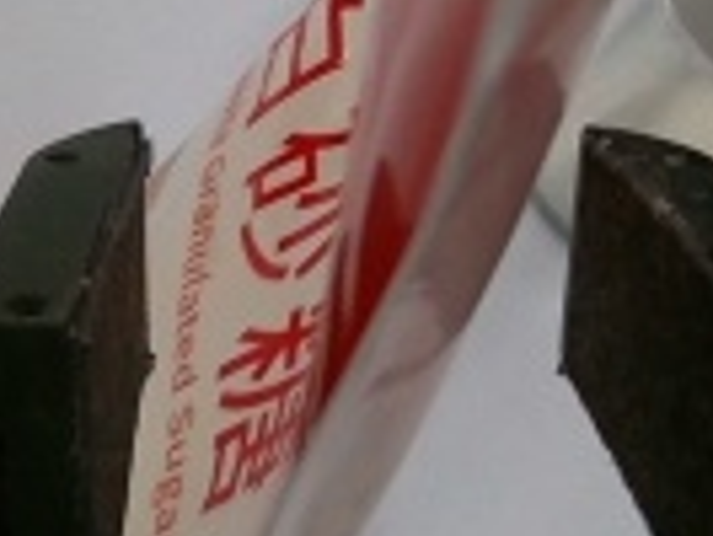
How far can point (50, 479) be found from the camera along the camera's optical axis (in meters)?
0.078

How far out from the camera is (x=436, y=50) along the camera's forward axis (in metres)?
0.110

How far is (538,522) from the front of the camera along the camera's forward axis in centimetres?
25.3

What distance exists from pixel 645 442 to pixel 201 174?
8.1 cm

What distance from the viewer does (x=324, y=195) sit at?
0.449 ft

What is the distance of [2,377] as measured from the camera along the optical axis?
75 millimetres

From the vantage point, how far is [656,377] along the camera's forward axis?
0.312 feet

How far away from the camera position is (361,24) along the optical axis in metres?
0.145

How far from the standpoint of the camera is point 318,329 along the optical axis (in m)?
0.122

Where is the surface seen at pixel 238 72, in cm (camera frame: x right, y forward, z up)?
(-3.0, 28.5, 4.9)

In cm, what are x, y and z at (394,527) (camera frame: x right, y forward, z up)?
(0.7, 24.0, -5.2)

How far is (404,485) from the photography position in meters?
0.246

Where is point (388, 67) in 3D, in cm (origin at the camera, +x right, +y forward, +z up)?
(0.3, 11.3, 2.0)

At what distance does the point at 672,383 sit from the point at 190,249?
0.077 metres

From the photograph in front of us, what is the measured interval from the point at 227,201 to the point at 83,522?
0.250 feet
